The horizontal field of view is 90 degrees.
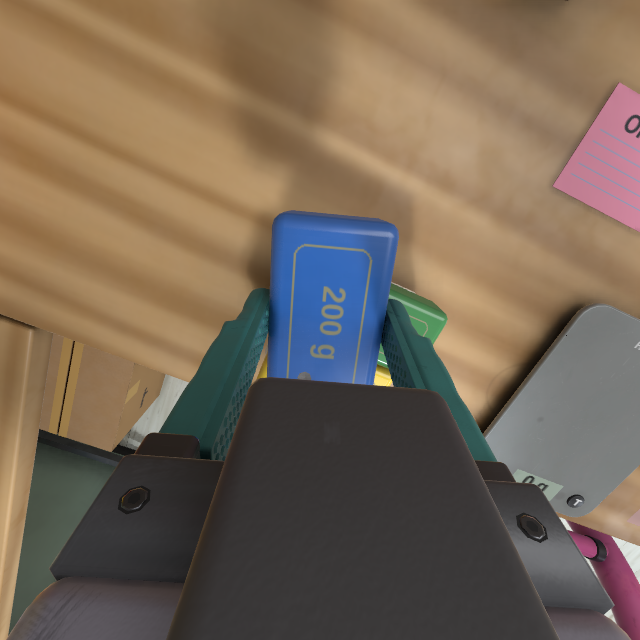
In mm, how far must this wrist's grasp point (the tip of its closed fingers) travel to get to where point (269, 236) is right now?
135

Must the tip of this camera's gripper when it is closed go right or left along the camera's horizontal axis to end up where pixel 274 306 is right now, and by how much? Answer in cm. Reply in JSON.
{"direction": "left", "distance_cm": 2.4}

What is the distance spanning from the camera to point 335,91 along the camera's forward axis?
0.24 meters

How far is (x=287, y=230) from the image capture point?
0.433ft

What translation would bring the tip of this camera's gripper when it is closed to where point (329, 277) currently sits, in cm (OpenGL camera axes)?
(0.1, 1.2, 3.0)

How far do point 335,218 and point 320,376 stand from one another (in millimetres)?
74

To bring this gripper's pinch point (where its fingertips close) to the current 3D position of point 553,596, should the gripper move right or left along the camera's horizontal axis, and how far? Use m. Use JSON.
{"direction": "right", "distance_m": 0.030}

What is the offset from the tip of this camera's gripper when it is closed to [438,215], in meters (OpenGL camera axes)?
(0.096, 0.082, -0.100)

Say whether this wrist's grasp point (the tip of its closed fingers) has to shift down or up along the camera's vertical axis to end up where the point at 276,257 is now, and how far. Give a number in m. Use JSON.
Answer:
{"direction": "up", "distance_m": 0.021}

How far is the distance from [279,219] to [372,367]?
81 millimetres

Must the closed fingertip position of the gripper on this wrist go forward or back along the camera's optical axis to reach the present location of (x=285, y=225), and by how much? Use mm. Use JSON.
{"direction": "back", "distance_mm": 37}

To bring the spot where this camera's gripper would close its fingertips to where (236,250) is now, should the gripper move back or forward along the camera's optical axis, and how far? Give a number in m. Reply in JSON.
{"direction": "forward", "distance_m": 0.112}

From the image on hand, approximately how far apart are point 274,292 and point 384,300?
0.05 metres

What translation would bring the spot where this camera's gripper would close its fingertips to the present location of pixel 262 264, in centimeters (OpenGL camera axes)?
(-5.5, 4.3, -11.6)

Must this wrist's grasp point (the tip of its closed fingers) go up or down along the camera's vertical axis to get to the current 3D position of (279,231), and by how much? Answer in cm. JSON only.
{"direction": "up", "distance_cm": 3.0}

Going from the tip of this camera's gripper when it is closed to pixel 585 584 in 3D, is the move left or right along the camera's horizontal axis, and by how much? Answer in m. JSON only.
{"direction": "right", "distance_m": 0.036}

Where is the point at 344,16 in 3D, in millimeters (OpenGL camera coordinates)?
(17, 212, -223)

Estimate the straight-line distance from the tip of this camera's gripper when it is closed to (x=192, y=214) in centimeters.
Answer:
17.2

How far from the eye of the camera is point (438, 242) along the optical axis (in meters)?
0.28

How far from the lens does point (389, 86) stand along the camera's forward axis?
23.7 centimetres
